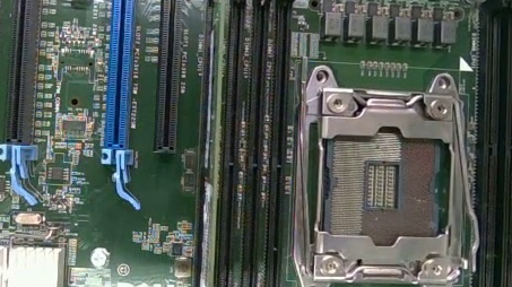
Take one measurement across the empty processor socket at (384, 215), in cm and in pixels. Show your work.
Actual size ≈ 8.4 cm
Edges: (383, 283), (387, 92)
Size in pixels = sqrt((387 - 383)^2 + (283 - 92)^2) = 191 px
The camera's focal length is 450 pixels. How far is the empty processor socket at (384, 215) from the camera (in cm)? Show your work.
Depth = focal length * actual size / size in pixels = 450 * 8.4 / 191 = 19.8 cm
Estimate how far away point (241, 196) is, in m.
0.19
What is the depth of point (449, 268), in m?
0.20
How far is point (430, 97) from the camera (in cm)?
19.6
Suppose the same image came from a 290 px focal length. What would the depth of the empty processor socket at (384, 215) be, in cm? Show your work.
Depth = focal length * actual size / size in pixels = 290 * 8.4 / 191 = 12.8 cm
